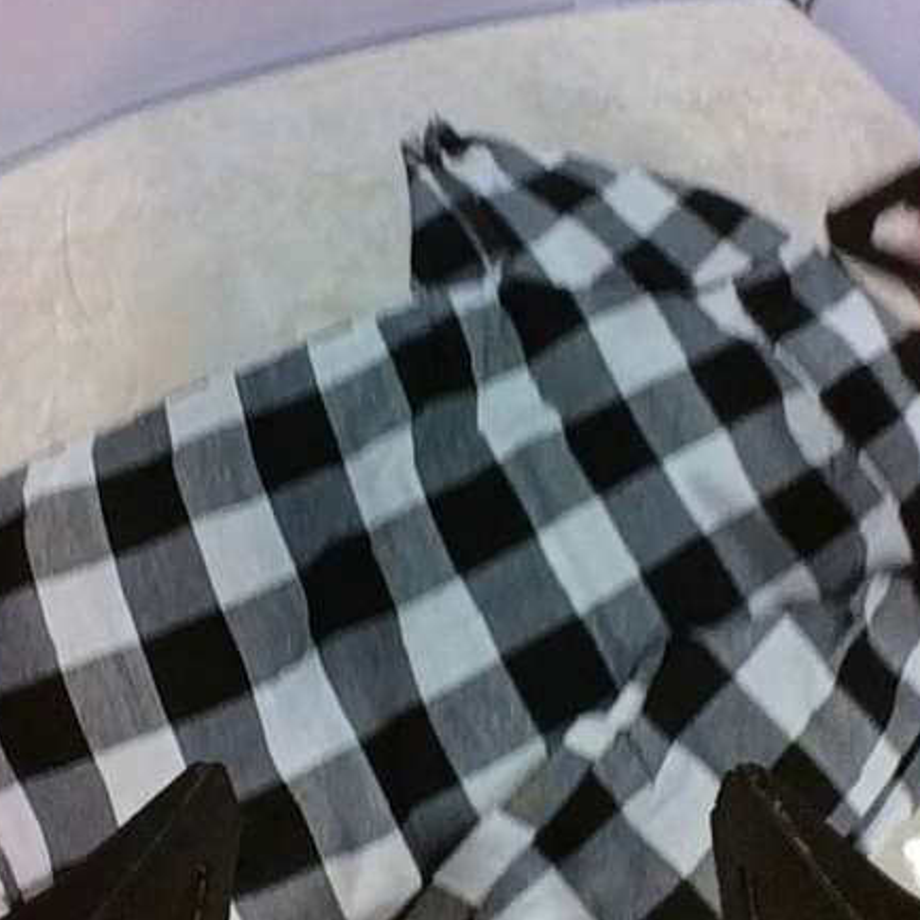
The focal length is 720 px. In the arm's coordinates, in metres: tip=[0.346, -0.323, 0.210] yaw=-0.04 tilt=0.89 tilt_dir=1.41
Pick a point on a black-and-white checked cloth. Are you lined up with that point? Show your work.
Black-and-white checked cloth: pixel (620, 520)
Going straight down, the gripper lands at: (401, 774)
Gap right in the image ≈ 0.098 m
Gap up in the image ≈ 0.115 m
Image right, in the arm's axes = (cos(yaw), sin(yaw)) = (cos(-0.04), sin(-0.04)) = (0.999, -0.040)
Image up, in the arm's axes = (-sin(yaw), cos(yaw)) = (0.040, 0.999)
Move = gap right * image right + gap up * image up = 0.098 * (0.999, -0.040) + 0.115 * (0.040, 0.999) = (0.103, 0.111) m
Target = tip + move = (0.346, -0.323) + (0.103, 0.111) = (0.449, -0.212) m
Length of the move = sqrt(0.103^2 + 0.111^2) = 0.151 m
Lined up (within 0.02 m)? 0.151 >= 0.02, so no
